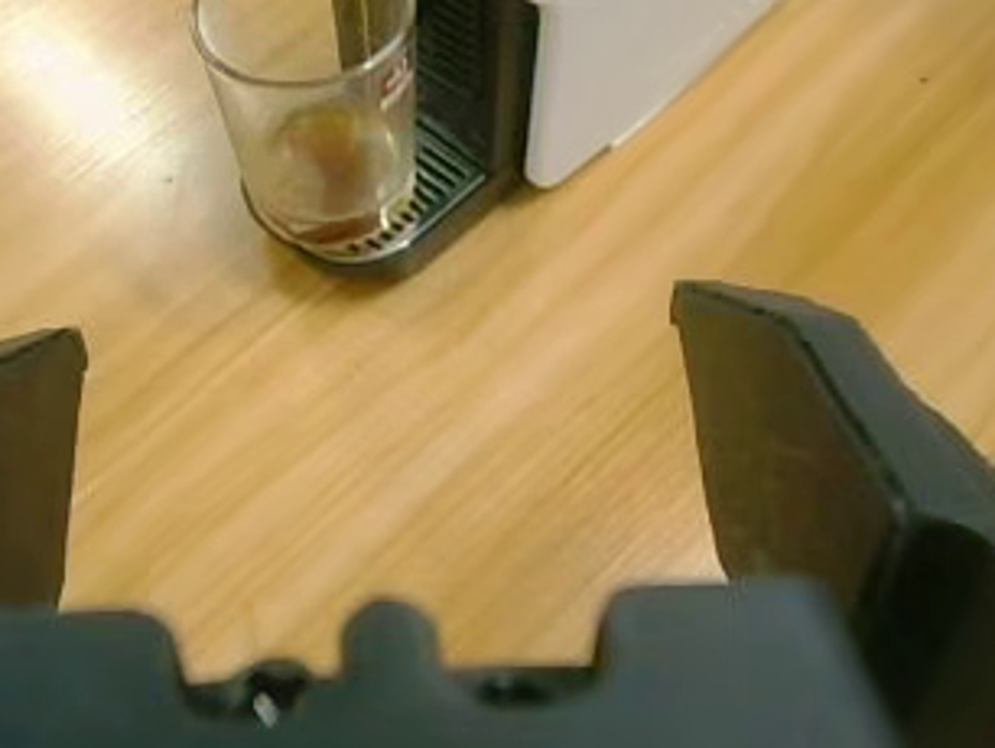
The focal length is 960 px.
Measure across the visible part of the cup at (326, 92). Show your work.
True size ≈ 6.4 cm
Endpoints: (216, 92), (414, 92)
Size in pixels = 414 - 216 = 198 px
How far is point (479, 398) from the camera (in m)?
0.36
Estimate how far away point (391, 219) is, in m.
0.37
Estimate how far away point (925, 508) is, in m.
0.08
